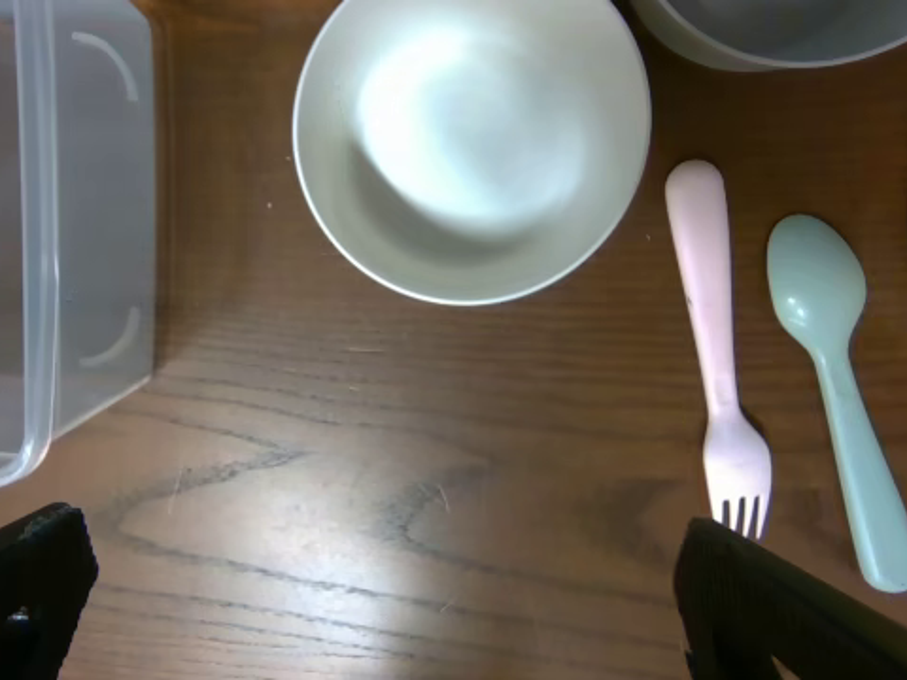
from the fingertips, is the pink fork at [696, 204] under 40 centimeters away yes
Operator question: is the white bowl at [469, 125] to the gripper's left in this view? no
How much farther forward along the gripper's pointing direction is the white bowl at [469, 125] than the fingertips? About 18.9 centimeters along the axis.
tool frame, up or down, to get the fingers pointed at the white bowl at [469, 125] Shift up.
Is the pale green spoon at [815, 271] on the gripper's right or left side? Easy: right.
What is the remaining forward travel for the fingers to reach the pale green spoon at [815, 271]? 15.3 centimeters ahead.
